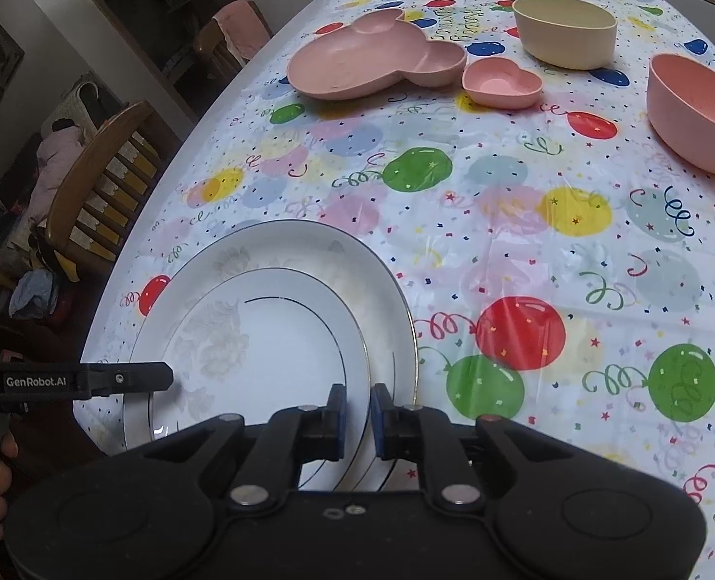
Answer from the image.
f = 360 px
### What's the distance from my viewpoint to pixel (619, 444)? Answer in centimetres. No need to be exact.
~13 centimetres.

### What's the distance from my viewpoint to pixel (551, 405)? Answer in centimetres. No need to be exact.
~15 centimetres.

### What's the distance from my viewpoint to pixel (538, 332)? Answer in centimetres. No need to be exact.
~17 centimetres.

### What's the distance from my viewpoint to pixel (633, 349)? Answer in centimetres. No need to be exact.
~15 centimetres.

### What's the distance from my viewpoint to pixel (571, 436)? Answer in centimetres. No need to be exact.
~14 centimetres.

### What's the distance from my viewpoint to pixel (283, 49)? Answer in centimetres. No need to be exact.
~48 centimetres.

